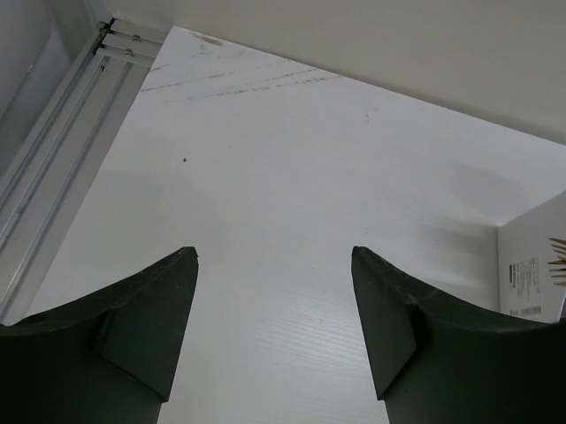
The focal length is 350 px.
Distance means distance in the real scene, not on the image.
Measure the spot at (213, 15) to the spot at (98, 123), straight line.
206 millimeters

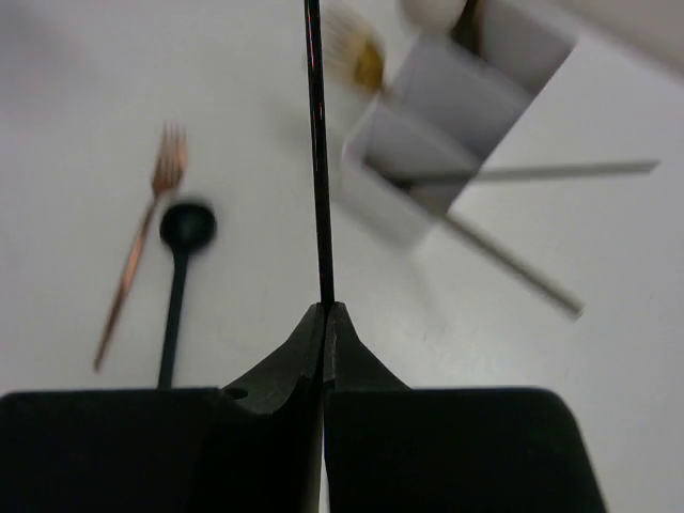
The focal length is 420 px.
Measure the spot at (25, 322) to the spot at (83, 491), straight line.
411 millimeters

